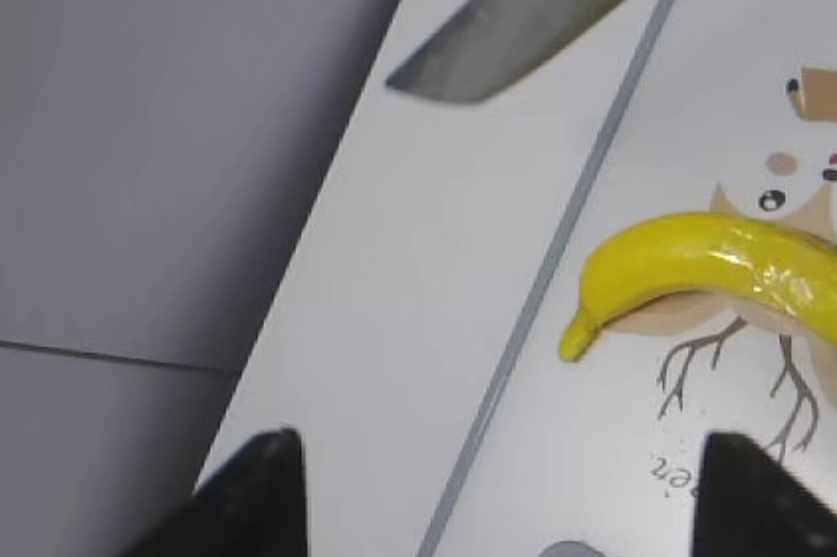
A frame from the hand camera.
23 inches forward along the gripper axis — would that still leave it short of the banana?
no
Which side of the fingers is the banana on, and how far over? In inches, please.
4.6 inches to the right
